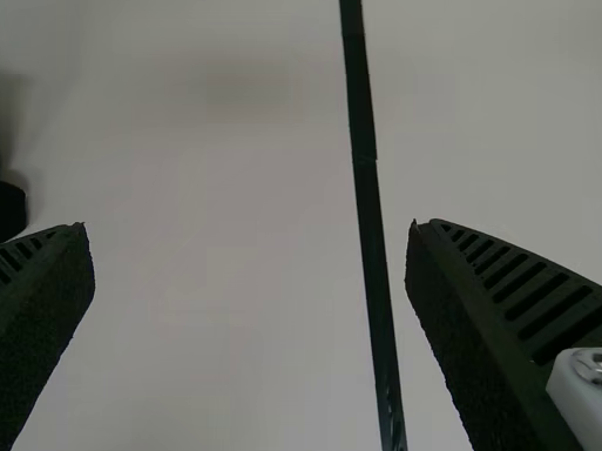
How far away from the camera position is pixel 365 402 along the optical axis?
1.111ft

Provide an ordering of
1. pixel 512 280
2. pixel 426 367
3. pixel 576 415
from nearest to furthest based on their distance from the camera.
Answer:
pixel 576 415, pixel 512 280, pixel 426 367

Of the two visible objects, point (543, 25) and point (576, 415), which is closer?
point (576, 415)

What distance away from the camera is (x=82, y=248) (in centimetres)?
10.9

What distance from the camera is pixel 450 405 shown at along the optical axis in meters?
0.336

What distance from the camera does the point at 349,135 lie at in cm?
36.3

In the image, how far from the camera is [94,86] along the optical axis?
38.1 cm

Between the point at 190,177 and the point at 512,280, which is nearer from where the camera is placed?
the point at 512,280

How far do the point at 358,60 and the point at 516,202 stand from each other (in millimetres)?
165

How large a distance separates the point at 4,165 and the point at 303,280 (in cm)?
27.2

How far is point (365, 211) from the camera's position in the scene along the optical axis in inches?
13.98

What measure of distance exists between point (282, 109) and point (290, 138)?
25mm

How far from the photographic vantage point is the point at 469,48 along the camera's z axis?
366 mm

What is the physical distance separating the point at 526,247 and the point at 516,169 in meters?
0.059

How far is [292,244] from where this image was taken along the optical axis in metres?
0.355

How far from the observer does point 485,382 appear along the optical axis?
76mm

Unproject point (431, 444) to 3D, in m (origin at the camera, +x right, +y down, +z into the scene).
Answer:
(0.091, 0.154, 0.333)

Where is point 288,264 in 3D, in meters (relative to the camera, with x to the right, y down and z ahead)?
(-0.010, 0.030, 0.353)

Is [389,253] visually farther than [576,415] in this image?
Yes

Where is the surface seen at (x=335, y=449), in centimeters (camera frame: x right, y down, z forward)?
(2.4, 15.9, 33.6)

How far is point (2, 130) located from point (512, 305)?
430 millimetres

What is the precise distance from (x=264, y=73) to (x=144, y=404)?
275 mm

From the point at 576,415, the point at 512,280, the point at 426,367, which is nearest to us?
the point at 576,415
